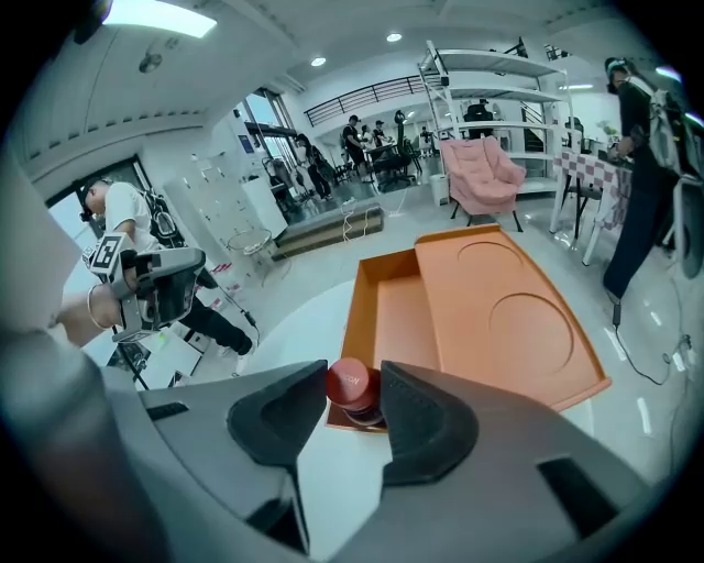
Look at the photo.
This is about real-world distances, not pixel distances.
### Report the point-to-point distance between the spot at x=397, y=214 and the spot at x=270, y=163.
About 3.37 meters, straight-line.

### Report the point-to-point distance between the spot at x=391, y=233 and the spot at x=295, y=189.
About 3.29 meters, straight-line.

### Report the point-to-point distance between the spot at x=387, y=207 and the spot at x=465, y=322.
About 2.64 meters, straight-line.

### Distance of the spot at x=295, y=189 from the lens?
3.92 meters from the camera.

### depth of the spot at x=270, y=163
Looks like 3.30 meters.

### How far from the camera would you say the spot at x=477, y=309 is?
Looks like 0.13 meters.

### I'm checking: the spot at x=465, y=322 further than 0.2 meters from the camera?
No

